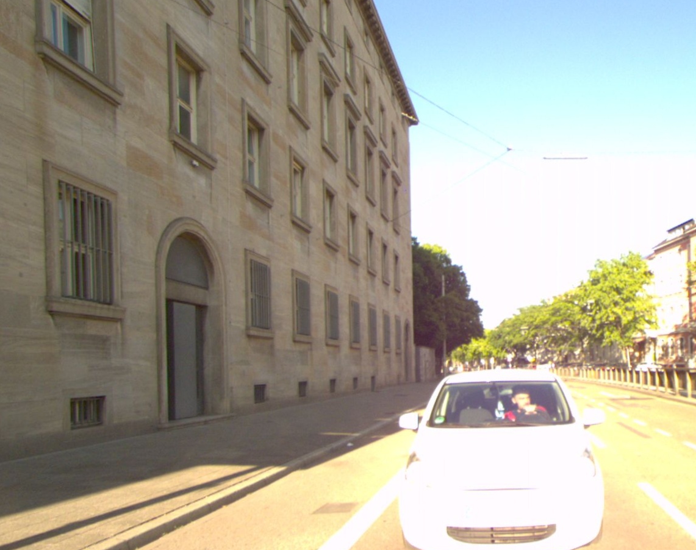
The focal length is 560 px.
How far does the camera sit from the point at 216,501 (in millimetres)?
7227

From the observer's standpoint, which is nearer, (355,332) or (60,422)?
(60,422)

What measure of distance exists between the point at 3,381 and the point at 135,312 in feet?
10.3

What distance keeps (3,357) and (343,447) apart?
5376 mm

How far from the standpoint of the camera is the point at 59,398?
1064cm

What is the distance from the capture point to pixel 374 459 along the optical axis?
9.94 metres

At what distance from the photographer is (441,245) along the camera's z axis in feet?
206

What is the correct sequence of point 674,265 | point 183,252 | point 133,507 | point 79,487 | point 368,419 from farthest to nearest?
point 674,265 > point 368,419 > point 183,252 > point 79,487 > point 133,507

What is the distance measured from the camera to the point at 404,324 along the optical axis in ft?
125

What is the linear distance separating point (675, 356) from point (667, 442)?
57631mm

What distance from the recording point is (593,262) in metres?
63.1

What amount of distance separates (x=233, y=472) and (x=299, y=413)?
9.20 meters

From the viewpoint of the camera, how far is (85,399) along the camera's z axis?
36.5 ft

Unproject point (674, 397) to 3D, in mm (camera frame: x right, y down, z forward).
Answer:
(11724, 4239, 17558)

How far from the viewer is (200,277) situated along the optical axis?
608 inches

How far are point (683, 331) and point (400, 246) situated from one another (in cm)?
3866

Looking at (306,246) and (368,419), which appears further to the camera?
(306,246)

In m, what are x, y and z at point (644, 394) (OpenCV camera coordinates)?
(12.40, 4.81, 20.83)

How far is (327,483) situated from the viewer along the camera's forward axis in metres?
8.19

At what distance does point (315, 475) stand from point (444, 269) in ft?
184

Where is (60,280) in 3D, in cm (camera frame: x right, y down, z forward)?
(-441, 22, 1091)

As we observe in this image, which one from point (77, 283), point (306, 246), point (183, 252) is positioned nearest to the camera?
point (77, 283)

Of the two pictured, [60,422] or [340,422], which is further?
[340,422]
